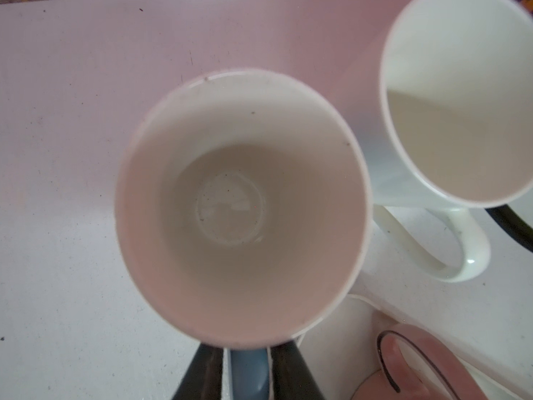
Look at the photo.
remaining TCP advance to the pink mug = 2.9 centimetres
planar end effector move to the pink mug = Right 10.3 centimetres, down 10.0 centimetres
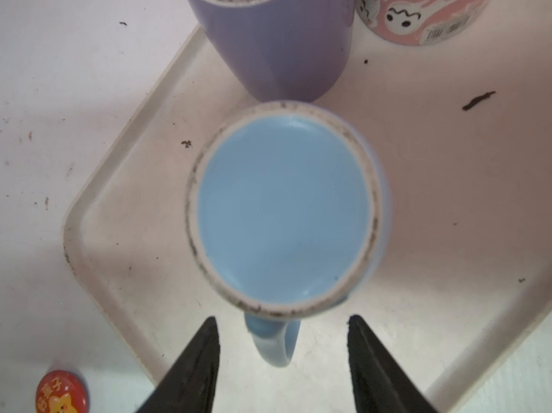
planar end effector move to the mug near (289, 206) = Right 0.4 centimetres, up 5.0 centimetres
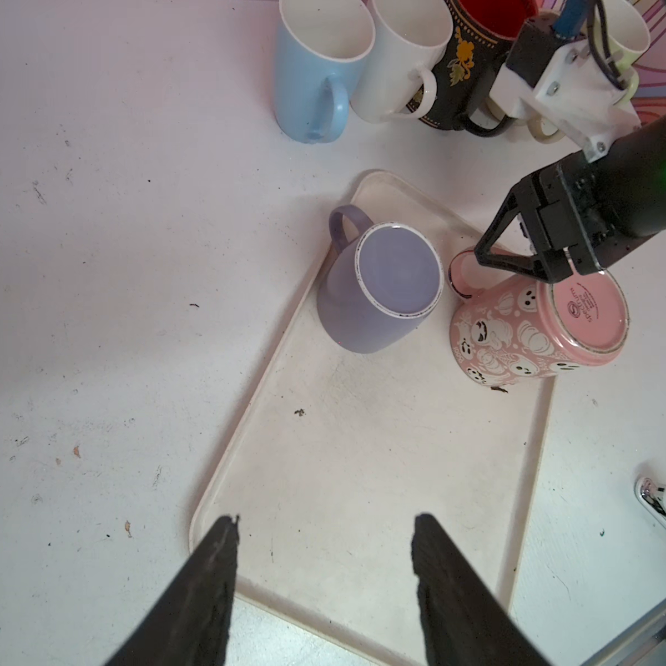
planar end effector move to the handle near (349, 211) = Right 2.4 centimetres, up 2.9 centimetres
